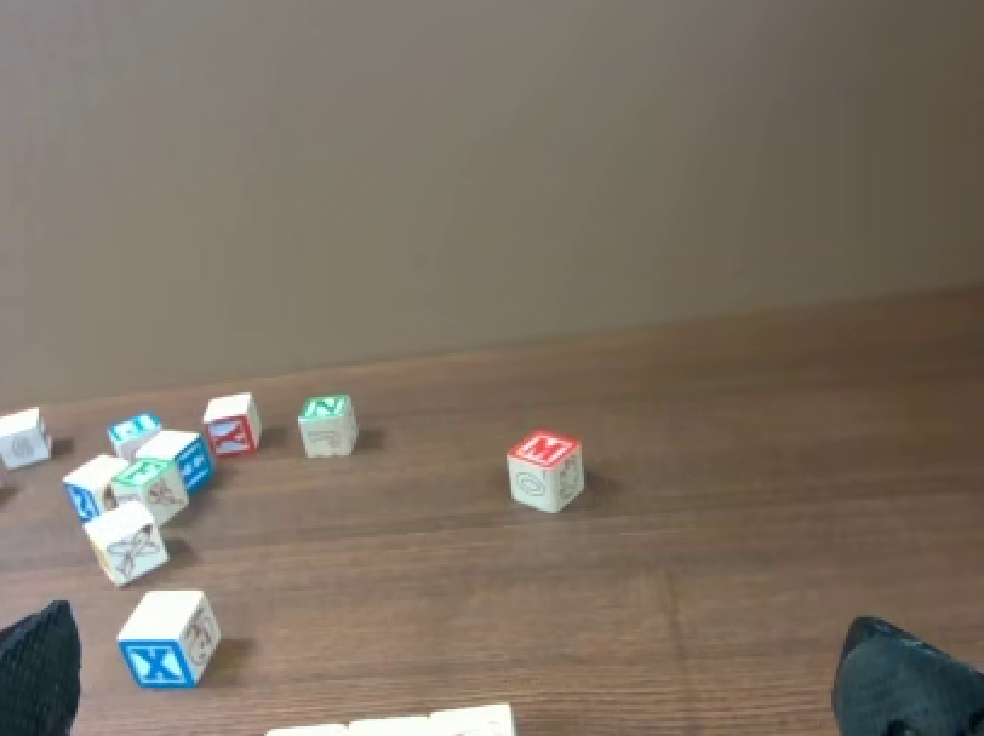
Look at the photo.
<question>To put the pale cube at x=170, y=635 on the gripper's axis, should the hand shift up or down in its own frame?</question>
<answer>Move down.</answer>
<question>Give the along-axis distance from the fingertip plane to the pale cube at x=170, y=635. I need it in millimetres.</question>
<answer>About 186 millimetres.</answer>
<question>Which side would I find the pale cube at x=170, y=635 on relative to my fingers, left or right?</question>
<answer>For the pale cube at x=170, y=635, it's left.</answer>
